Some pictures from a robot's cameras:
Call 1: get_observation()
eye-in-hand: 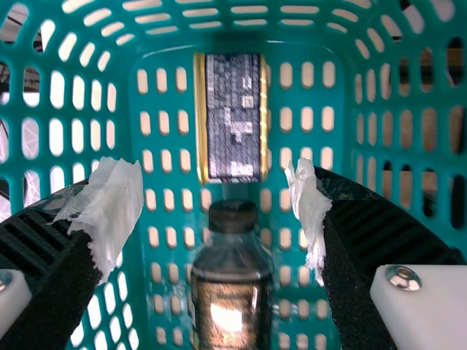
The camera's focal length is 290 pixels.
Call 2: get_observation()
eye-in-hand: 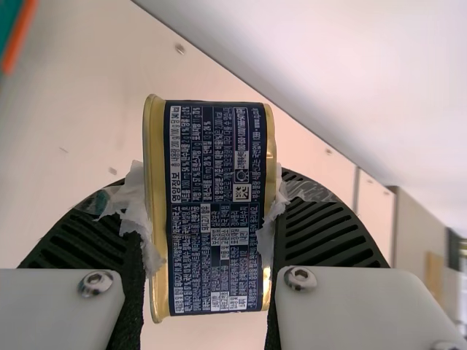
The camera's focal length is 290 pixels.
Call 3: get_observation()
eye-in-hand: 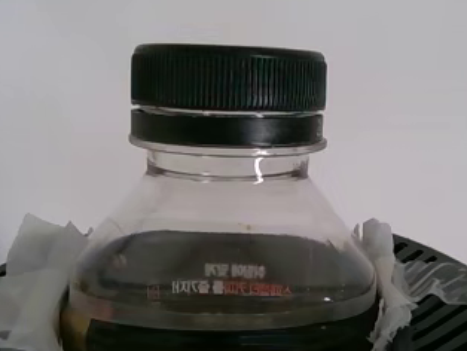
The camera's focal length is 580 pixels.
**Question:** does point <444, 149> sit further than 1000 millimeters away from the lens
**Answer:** nope

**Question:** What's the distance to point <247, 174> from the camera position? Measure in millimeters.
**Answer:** 104 millimeters

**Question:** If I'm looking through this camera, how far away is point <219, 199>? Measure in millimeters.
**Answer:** 103 millimeters

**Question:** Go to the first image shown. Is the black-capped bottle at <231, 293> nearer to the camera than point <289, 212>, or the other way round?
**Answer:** the black-capped bottle at <231, 293>

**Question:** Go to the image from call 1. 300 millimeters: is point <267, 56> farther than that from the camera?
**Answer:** nope

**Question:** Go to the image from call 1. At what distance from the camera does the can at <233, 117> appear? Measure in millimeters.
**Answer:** 195 millimeters

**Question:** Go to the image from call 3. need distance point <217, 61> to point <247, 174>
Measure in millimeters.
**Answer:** 20 millimeters

